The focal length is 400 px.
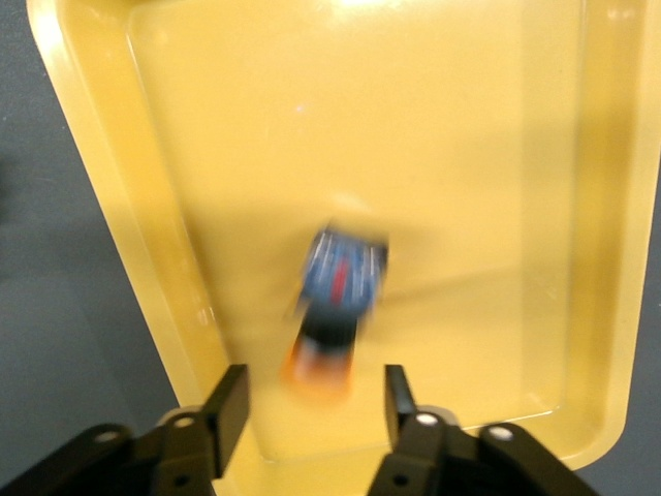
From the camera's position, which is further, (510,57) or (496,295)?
(496,295)

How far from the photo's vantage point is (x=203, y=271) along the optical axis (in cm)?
22.7

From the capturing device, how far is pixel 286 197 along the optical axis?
0.216m

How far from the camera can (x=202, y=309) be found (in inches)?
8.93

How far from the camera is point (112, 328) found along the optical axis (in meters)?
0.240

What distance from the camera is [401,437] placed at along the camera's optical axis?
0.348ft

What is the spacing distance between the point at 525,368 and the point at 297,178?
197 millimetres

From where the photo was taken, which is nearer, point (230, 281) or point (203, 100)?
point (203, 100)

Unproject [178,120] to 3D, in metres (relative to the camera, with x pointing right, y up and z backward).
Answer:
(-0.077, 0.064, -0.198)

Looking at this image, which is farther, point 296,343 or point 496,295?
point 496,295

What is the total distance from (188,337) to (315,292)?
7.5 cm

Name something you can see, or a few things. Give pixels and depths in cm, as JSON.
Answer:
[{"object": "orange-yellow-capped button", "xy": [336, 299], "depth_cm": 19.6}]

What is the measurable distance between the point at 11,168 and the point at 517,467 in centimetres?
25.5

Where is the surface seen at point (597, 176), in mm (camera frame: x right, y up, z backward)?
(143, 40, -214)

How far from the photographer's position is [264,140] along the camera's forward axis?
20.4cm

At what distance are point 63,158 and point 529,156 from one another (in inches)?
9.69

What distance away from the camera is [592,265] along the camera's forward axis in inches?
9.16

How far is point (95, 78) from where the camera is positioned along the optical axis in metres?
0.166
